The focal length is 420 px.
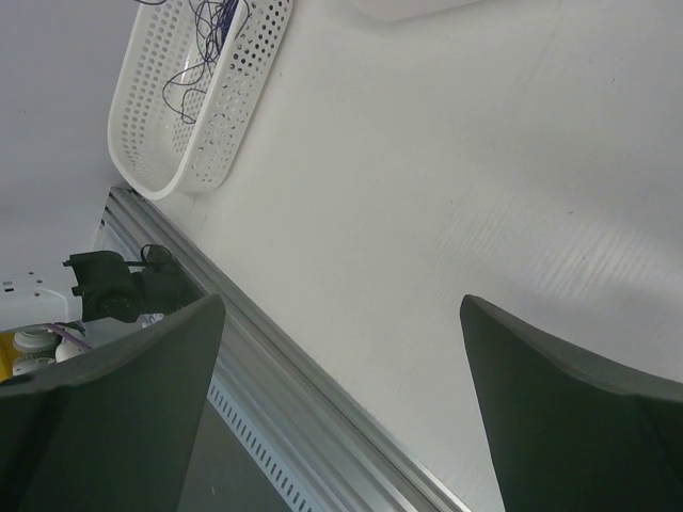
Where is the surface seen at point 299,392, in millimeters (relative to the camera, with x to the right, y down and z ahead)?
(-51, 152, 485)

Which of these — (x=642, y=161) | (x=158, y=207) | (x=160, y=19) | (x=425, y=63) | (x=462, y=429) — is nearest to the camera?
(x=642, y=161)

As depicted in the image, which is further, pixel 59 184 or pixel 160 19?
pixel 59 184

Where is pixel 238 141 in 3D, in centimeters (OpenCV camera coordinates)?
(-14.0, -16.1, 55.5)

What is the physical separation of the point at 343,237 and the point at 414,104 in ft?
0.508

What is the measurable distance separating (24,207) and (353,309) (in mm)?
650

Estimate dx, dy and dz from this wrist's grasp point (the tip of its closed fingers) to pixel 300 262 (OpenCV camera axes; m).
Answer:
(-0.049, -0.016, 0.345)

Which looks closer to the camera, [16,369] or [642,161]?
[642,161]

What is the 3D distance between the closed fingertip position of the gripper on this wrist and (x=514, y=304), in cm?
24.5

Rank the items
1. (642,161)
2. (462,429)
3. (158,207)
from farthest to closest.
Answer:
(158,207) → (462,429) → (642,161)

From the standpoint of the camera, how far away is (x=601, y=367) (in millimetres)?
84

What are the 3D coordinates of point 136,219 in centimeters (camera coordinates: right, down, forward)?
(-37.0, -7.6, 74.1)

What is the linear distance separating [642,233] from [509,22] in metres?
0.210

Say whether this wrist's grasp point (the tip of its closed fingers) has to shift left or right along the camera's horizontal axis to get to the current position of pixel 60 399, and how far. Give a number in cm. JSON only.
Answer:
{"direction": "left", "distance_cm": 4.3}

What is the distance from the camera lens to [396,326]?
41.2 cm

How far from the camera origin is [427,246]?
0.396 m

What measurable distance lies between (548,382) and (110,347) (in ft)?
0.321

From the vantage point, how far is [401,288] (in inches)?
16.18

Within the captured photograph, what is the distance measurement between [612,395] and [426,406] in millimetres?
345

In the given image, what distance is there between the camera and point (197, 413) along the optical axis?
125 millimetres

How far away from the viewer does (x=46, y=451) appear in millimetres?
62

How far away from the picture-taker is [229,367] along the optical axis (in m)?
0.563

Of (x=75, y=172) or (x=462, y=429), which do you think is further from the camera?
(x=75, y=172)

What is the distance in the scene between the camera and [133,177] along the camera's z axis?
0.586 meters

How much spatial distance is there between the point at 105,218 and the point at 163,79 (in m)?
0.326

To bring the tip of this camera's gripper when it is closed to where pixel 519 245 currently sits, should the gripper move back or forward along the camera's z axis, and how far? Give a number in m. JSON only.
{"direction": "forward", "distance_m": 0.196}

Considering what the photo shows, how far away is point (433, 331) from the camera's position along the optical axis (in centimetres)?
38.8
